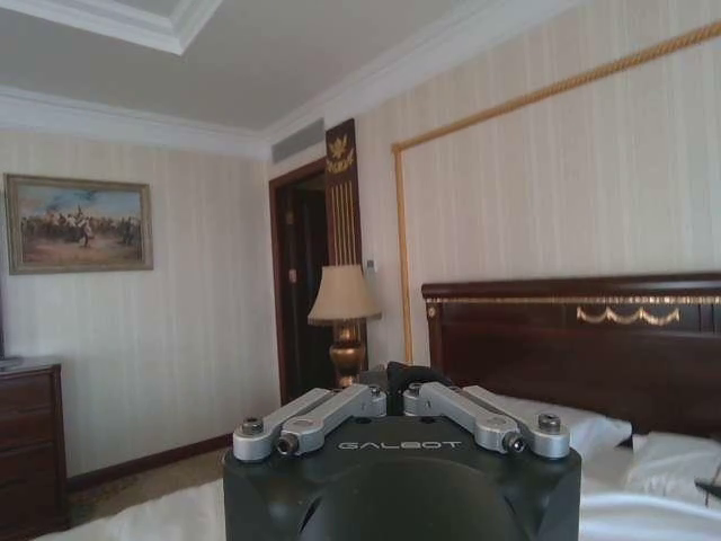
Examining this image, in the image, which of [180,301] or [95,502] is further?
[180,301]

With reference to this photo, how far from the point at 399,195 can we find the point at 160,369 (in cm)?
210.3

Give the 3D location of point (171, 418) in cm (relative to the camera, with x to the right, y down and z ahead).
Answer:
(-138.7, 103.2, 321.3)

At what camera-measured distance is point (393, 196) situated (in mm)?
2590

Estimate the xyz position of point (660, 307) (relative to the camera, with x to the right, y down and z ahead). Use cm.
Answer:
(103.2, 10.5, 152.8)

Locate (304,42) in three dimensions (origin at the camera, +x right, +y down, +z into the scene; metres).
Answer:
(-0.308, -1.246, 2.349)

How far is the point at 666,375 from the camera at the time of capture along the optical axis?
1529 millimetres

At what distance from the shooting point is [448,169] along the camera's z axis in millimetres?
2269

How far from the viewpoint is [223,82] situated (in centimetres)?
274.8

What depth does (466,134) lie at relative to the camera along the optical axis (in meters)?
2.181

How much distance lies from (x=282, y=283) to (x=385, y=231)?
1330mm

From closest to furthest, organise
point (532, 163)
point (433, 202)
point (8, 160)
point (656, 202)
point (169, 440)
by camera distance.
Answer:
point (656, 202) → point (532, 163) → point (433, 202) → point (8, 160) → point (169, 440)

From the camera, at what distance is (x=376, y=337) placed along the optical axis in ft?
9.034

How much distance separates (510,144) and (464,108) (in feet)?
1.108

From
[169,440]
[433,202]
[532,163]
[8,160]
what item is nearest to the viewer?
[532,163]

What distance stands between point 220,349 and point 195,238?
34.66 inches

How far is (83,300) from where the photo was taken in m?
2.883

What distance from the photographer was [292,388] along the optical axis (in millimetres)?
3671

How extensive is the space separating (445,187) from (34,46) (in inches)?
86.16

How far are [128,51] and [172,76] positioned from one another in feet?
1.080

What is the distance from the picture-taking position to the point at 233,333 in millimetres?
3535

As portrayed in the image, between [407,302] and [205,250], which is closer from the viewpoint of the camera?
[407,302]

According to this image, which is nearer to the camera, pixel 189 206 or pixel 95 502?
pixel 95 502
